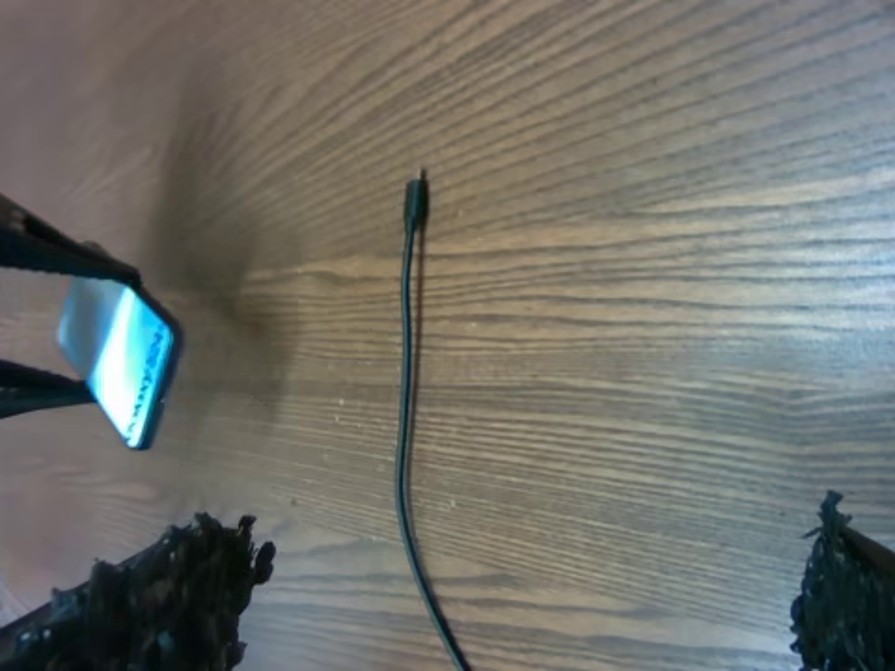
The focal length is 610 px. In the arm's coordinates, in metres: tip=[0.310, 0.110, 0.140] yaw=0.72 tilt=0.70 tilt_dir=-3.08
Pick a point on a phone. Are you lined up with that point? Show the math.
Phone: pixel (120, 332)
Spot straight below the gripper: (761, 420)
Error right in the picture ≈ -0.333 m
Error up in the picture ≈ 0.026 m
Picture right, in the arm's axes = (cos(yaw), sin(yaw)) = (cos(0.72), sin(0.72)) = (0.752, 0.659)
Picture up, in the arm's axes = (-sin(yaw), cos(yaw)) = (-0.659, 0.752)
Move = error right × picture right + error up × picture up = -0.333 × (0.752, 0.659) + 0.026 × (-0.659, 0.752) = (-0.268, -0.200) m
New position = tip + move = (0.310, 0.110) + (-0.268, -0.200) = (0.042, -0.090) m
Length of the move = √((-0.268)² + (-0.200)²) = 0.334 m
Lined up (within 0.02 m)? 0.334 ≥ 0.02, so no
